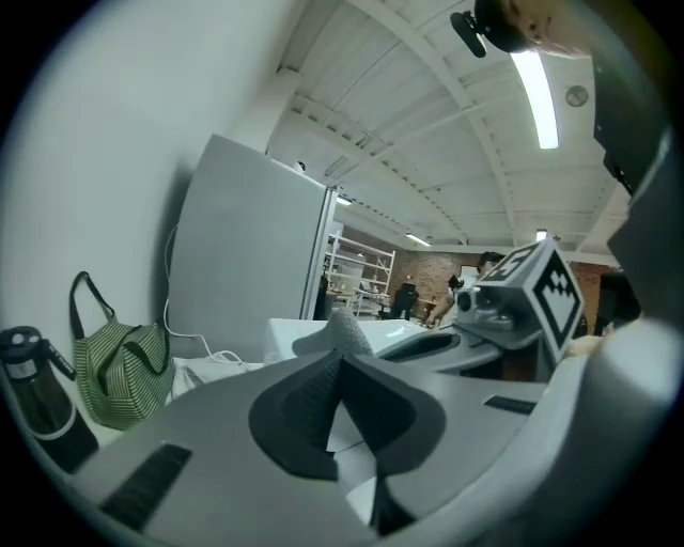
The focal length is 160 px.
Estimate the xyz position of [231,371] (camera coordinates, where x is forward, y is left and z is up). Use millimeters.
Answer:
(393, 347, -320)

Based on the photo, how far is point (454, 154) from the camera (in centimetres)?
181.3

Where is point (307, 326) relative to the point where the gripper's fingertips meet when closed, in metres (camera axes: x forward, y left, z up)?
(0.236, 0.088, -0.076)

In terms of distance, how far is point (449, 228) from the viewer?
4019 mm

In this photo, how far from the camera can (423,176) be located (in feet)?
8.61

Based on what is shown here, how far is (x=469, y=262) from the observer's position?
171.34 inches

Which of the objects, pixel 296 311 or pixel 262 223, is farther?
pixel 296 311

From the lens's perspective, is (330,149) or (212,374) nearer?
(212,374)

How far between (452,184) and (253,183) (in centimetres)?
339.2

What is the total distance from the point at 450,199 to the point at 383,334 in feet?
12.78

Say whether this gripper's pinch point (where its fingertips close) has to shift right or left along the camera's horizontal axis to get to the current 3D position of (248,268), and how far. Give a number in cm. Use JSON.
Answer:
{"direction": "left", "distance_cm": 37.4}

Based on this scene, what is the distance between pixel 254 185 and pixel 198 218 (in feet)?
0.79

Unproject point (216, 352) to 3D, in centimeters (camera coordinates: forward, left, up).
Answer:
(50.3, 50.4, -33.3)

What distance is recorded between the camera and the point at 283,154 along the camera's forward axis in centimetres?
276.2

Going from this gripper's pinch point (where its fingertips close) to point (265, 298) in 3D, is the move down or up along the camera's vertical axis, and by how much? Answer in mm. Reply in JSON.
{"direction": "down", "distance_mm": 72}

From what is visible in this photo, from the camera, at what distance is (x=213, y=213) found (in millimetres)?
458

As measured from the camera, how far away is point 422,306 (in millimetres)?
5234

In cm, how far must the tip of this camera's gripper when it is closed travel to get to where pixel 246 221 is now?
61.6

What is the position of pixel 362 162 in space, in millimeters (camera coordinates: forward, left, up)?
(2399, -329, 1768)

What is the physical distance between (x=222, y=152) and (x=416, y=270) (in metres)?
5.66

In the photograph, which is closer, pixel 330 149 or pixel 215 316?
pixel 215 316

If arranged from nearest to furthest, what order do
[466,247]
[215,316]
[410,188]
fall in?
[215,316]
[410,188]
[466,247]

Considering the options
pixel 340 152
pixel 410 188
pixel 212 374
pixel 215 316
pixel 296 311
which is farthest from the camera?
pixel 410 188

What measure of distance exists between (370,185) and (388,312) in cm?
289.8

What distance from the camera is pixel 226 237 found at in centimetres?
50.2

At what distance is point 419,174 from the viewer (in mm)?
2593

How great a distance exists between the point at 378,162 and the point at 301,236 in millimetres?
2612
